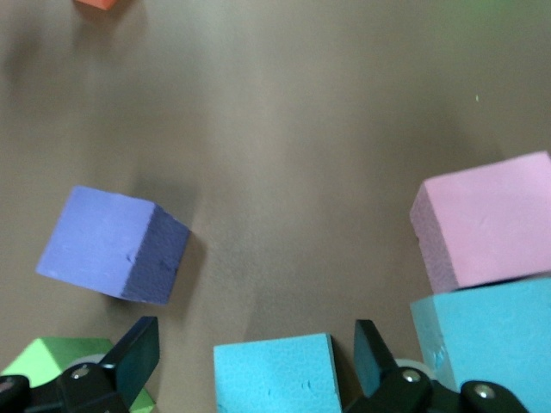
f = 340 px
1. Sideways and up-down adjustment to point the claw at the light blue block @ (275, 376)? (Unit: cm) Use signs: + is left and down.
[-0.9, 1.6]
